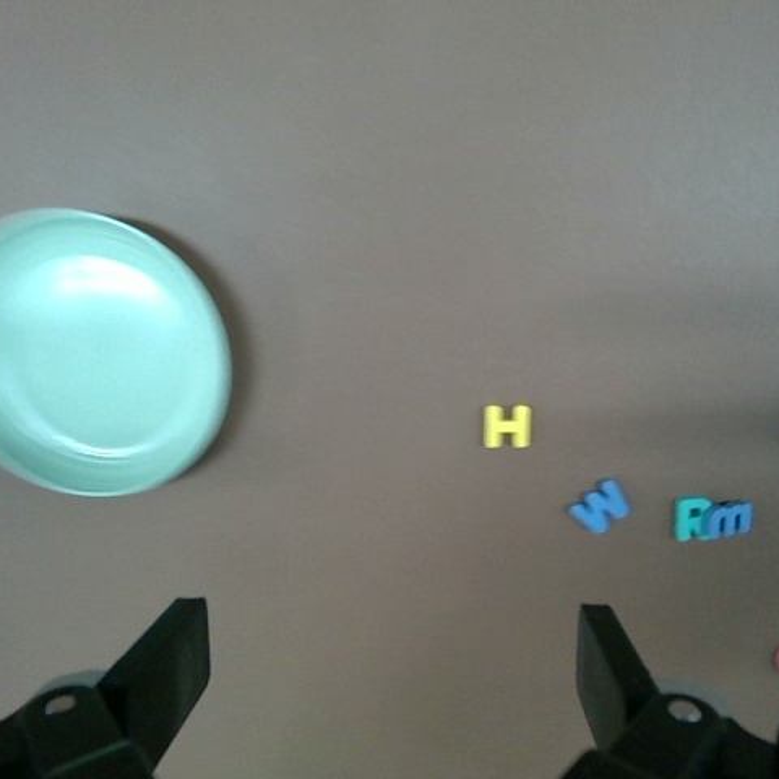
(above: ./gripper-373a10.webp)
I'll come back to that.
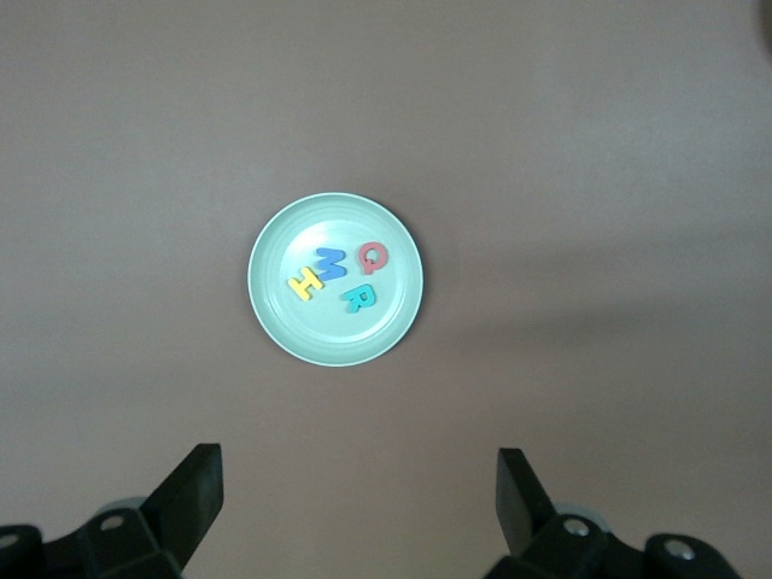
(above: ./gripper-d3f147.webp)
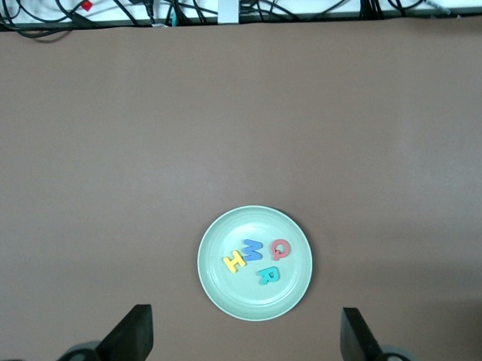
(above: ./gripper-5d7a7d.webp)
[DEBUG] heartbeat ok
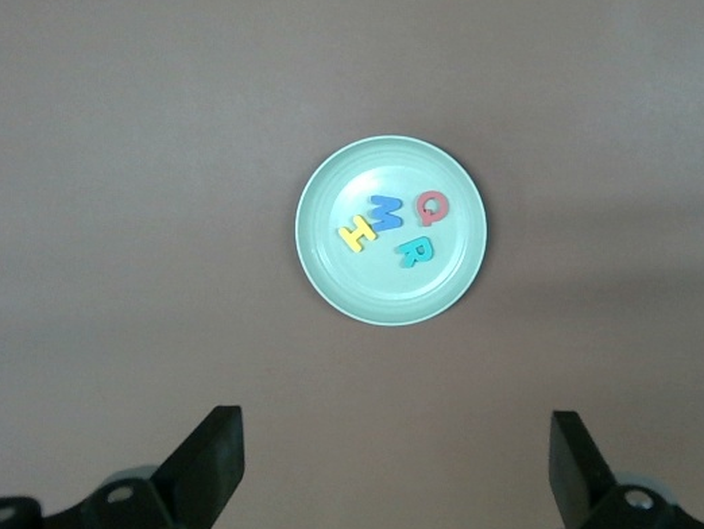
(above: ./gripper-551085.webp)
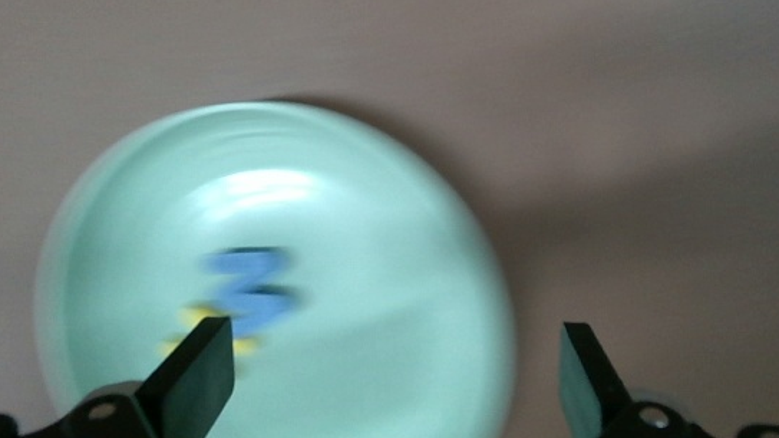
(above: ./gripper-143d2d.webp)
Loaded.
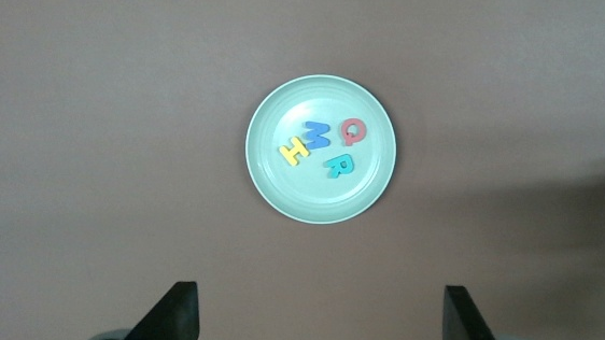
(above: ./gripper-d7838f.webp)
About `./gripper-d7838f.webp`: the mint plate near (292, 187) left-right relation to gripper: left
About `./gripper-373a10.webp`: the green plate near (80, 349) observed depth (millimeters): 448
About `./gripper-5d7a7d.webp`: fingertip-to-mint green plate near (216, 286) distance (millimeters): 425
